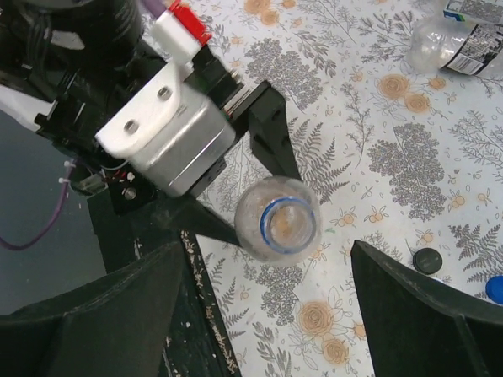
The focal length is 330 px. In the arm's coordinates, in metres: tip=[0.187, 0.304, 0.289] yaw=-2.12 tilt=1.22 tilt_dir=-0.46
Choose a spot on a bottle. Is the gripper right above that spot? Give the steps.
Bottle: pixel (278, 225)
Going straight down, the gripper lands at: (285, 265)
Gap right in the picture ~ -0.002 m
Gap up in the picture ~ 0.020 m
Picture right, in the arm's axes = (cos(yaw), sin(yaw)) = (cos(-2.12), sin(-2.12)) = (-0.522, -0.853)
Picture up, in the arm's axes = (-sin(yaw), cos(yaw)) = (0.853, -0.522)
Move = gap right * picture right + gap up * picture up = -0.002 * (-0.522, -0.853) + 0.020 * (0.853, -0.522) = (0.018, -0.009) m
Goal = tip + move = (0.187, 0.304) + (0.018, -0.009) = (0.205, 0.295) m
Length of the move = sqrt(0.018**2 + (-0.009)**2) = 0.02012 m
Lined up (within 0.02 m)? 0.02012 >= 0.02, so no
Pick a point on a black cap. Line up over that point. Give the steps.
Black cap: pixel (427, 259)
Going straight down, the gripper lands at: (285, 265)
Gap right in the picture ~ 0.124 m
Gap up in the picture ~ 0.036 m
Picture right, in the arm's axes = (cos(yaw), sin(yaw)) = (cos(-2.12), sin(-2.12)) = (-0.522, -0.853)
Picture up, in the arm's axes = (-sin(yaw), cos(yaw)) = (0.853, -0.522)
Move = gap right * picture right + gap up * picture up = 0.124 * (-0.522, -0.853) + 0.036 * (0.853, -0.522) = (-0.034, -0.125) m
Goal = tip + move = (0.187, 0.304) + (-0.034, -0.125) = (0.153, 0.179) m
Length of the move = sqrt((-0.034)**2 + (-0.125)**2) = 0.130 m
Lined up before moving (within 0.02 m)? 0.130 >= 0.02, so no
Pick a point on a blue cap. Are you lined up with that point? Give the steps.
Blue cap: pixel (502, 288)
Going straight down, the gripper lands at: (285, 265)
Gap right in the picture ~ 0.194 m
Gap up in the picture ~ 0.001 m
Picture right, in the arm's axes = (cos(yaw), sin(yaw)) = (cos(-2.12), sin(-2.12)) = (-0.522, -0.853)
Picture up, in the arm's axes = (-sin(yaw), cos(yaw)) = (0.853, -0.522)
Move = gap right * picture right + gap up * picture up = 0.194 * (-0.522, -0.853) + 0.001 * (0.853, -0.522) = (-0.100, -0.166) m
Goal = tip + move = (0.187, 0.304) + (-0.100, -0.166) = (0.087, 0.138) m
Length of the move = sqrt((-0.100)**2 + (-0.166)**2) = 0.194 m
Lined up (within 0.02 m)? 0.194 >= 0.02, so no
